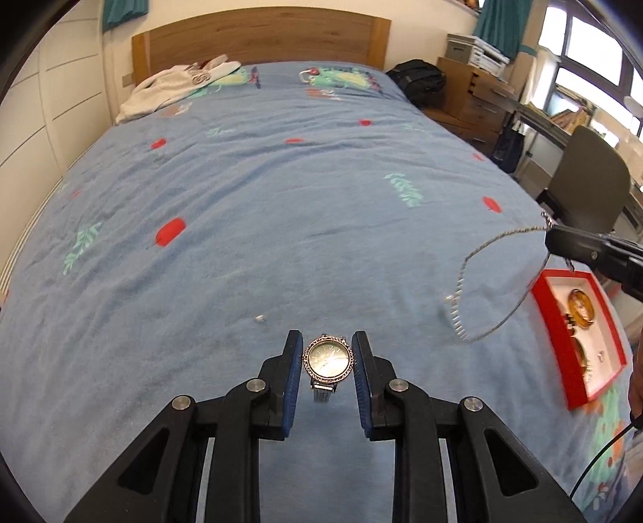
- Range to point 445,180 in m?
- I'd estimate 0.423 m.
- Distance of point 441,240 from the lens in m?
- Approximately 0.303 m.
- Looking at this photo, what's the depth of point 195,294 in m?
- Maybe 0.218 m.
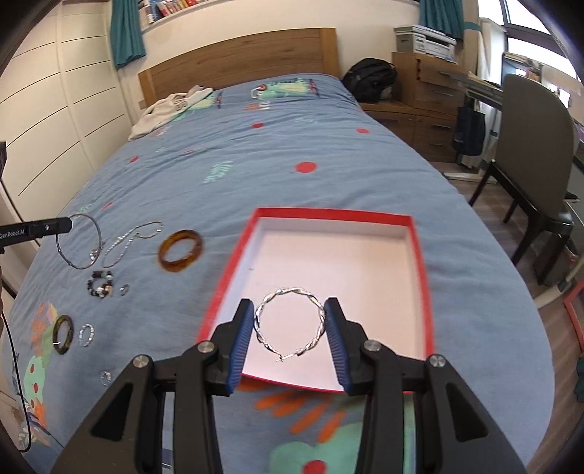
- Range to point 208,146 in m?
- I'd estimate 0.619 m.
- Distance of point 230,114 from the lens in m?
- Approximately 0.891 m.
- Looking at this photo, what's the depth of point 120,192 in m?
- Maybe 0.508 m.
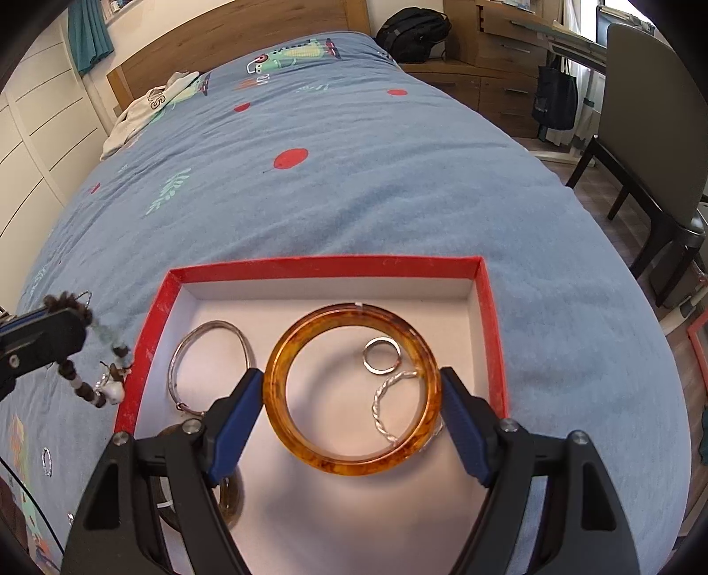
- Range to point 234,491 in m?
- I'd estimate 0.113 m.
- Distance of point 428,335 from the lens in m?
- Approximately 0.144 m.
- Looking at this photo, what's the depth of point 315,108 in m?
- Maybe 0.386 m.
